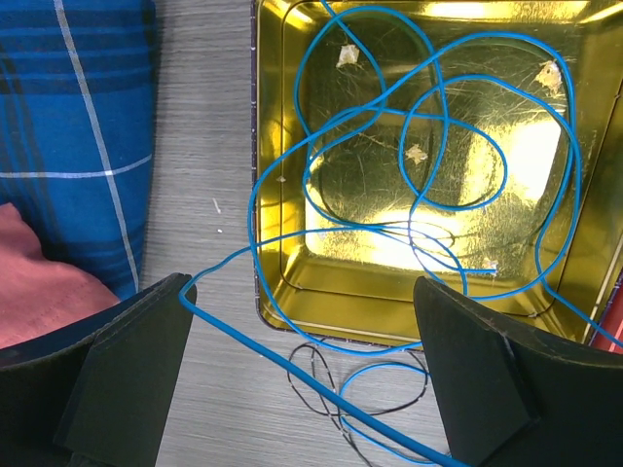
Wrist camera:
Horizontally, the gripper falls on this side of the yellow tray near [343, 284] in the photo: left
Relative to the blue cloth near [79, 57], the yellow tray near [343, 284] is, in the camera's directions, 5.4 inches right, 4.7 inches down and 2.1 inches forward.
